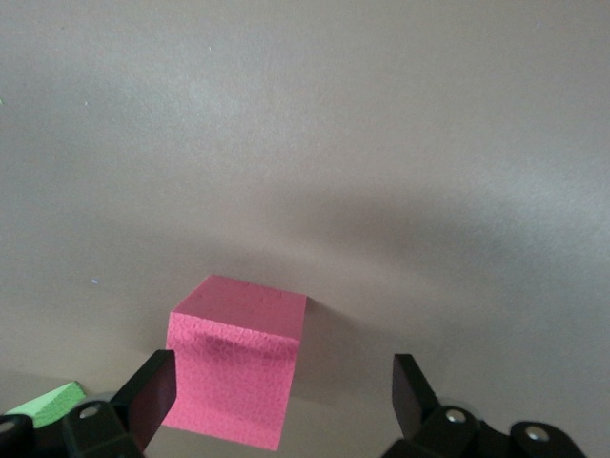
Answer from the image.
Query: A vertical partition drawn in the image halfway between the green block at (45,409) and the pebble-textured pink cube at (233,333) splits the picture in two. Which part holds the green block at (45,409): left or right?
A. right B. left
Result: B
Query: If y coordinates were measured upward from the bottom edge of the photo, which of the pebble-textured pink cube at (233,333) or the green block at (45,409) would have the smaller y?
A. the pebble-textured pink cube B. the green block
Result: B
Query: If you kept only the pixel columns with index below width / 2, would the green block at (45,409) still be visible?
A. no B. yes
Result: B
